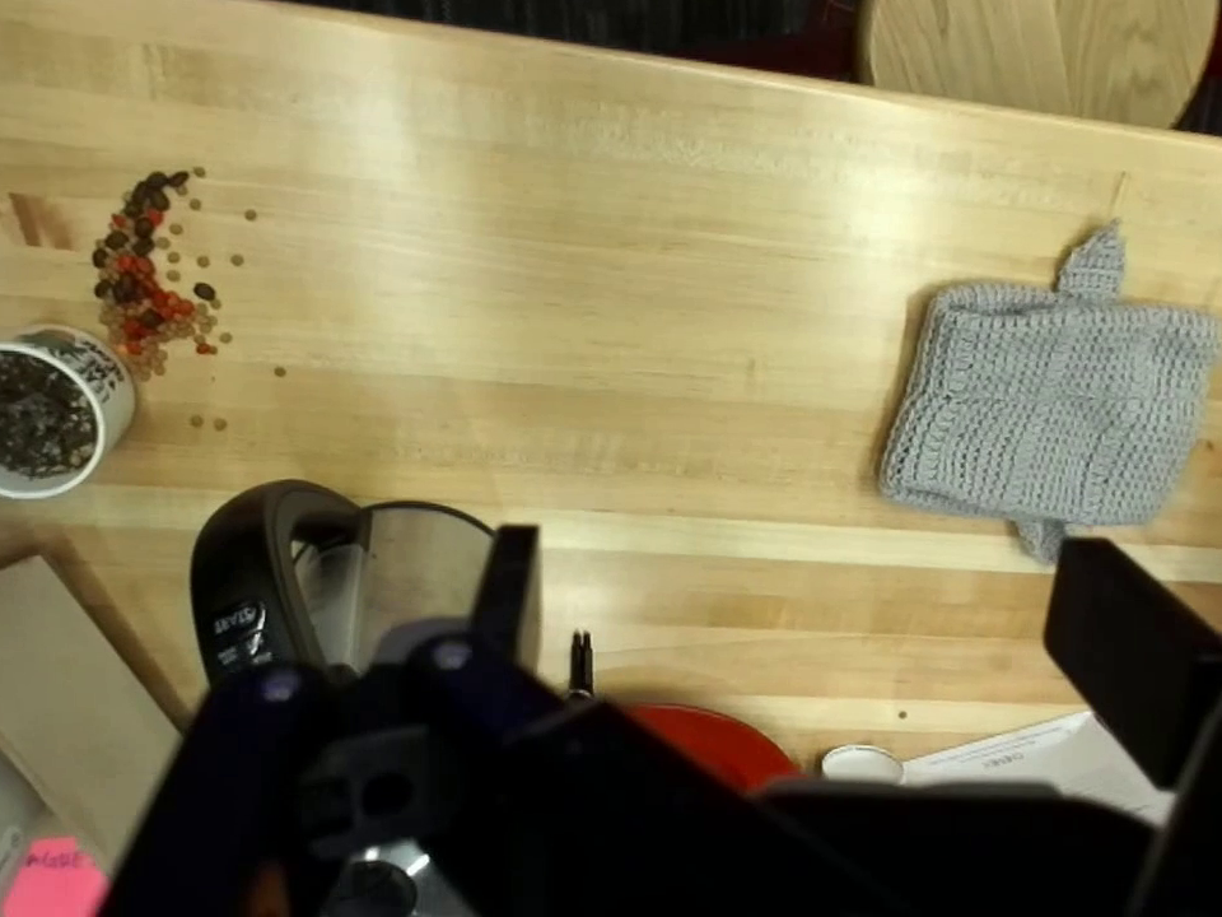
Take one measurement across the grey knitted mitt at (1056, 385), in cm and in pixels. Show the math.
Real size ~ 18.6 cm
Edge pixels: (1003, 517), (1119, 230)
Size in pixels = sqrt((1119 - 1003)**2 + (517 - 230)**2) = 310 px
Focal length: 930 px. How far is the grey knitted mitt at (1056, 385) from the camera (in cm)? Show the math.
Distance = focal length * real size / size in pixels = 930 * 18.6 / 310 = 55.8 cm
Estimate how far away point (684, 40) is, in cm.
129.8
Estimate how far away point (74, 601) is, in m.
0.54
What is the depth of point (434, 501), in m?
0.56
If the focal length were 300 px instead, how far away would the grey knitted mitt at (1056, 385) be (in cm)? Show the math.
Distance = focal length * real size / size in pixels = 300 * 18.6 / 310 = 18.0 cm
